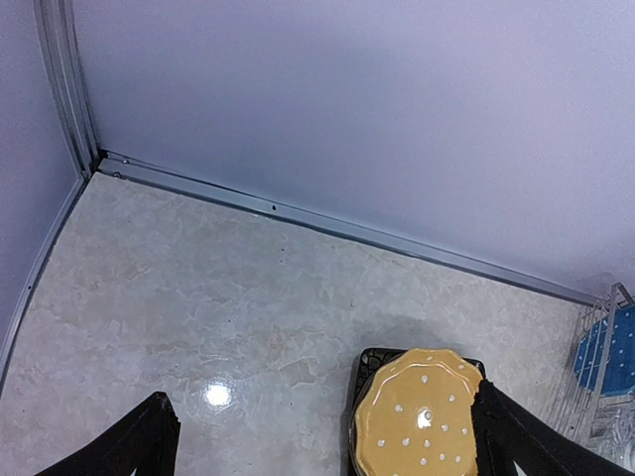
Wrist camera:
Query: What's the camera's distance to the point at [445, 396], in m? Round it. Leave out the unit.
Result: 0.37
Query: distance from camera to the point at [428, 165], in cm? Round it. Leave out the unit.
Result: 40
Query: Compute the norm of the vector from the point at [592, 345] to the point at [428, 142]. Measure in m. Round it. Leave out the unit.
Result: 0.48
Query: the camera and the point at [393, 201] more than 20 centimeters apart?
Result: yes
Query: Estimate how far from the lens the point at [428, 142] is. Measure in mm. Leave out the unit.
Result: 370
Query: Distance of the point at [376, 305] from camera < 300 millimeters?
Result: no
